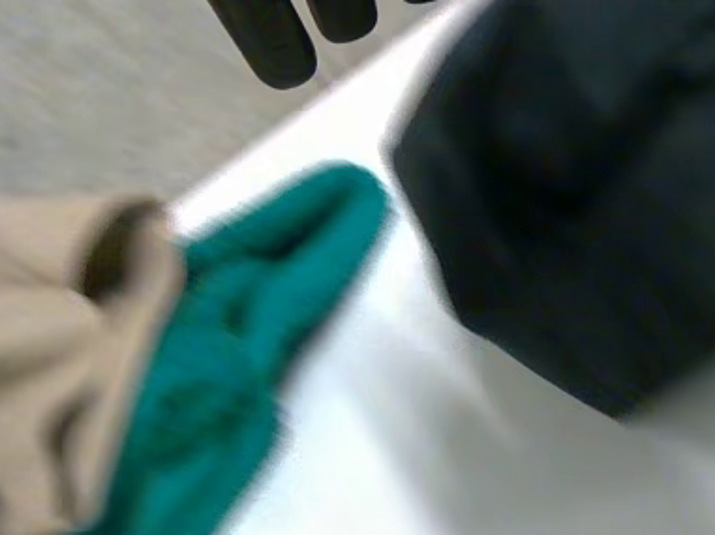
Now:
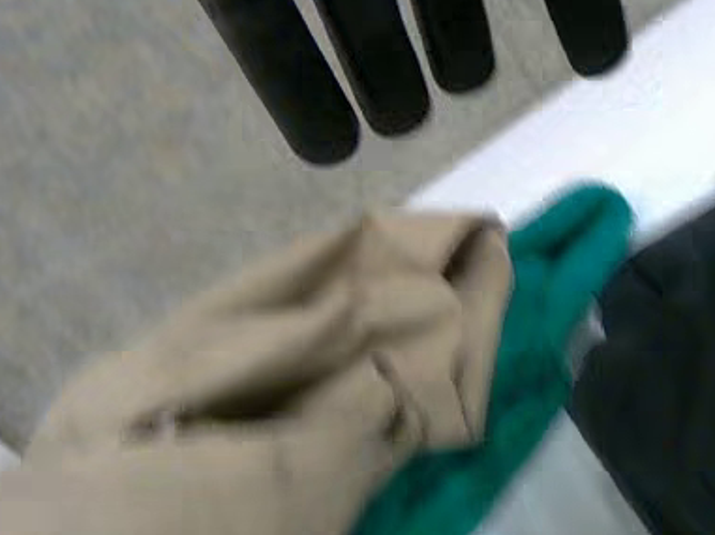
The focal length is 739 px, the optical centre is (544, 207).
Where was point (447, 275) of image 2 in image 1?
[89, 286]
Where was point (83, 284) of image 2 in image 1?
out of view
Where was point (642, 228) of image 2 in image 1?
[406, 218]
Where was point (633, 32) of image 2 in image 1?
[428, 15]
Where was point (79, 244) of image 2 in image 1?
out of view
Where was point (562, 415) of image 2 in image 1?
[256, 470]
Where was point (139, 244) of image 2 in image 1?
out of view
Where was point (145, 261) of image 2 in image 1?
out of view
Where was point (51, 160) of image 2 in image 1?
out of view
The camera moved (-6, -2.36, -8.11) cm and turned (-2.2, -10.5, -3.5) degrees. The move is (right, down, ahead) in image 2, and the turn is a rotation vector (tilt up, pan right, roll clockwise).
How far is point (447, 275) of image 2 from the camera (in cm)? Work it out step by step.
Same point in image 1: (89, 286)
Lens distortion: small
Corrected for the turn = (89, 286) rotated by (2.2, 10.5, 3.5) degrees = (257, 230)
Parallax in x = 257 − 447 = -190 px
Pixels from centre = 257 − 544 = -287 px
Depth = (focal length × move right − pixels from centre × move ahead) / parallax = (739 × (-6) − (-287) × (-8.11)) / (-190) = (-4434 − 2327.57) / (-190) = -6761.57 / (-190) = 35.6 cm
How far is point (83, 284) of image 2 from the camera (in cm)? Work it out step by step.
Same point in image 1: out of view, so can't triangulate
Depth by eye ≈ 60.8 cm
